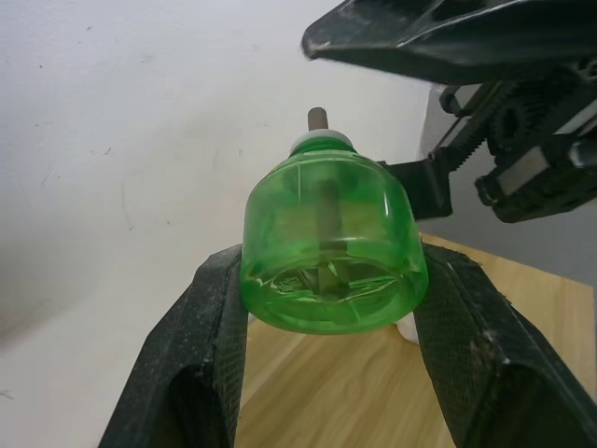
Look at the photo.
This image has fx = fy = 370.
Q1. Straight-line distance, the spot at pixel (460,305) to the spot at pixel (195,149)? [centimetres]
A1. Roughly 23.8cm in a straight line.

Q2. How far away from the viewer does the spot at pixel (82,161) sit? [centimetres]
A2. Close to 20.5cm.

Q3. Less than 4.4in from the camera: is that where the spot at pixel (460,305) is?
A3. yes

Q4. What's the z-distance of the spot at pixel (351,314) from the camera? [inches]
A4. It's roughly 3.4in from the lens.

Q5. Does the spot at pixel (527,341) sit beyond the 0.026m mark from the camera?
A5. yes

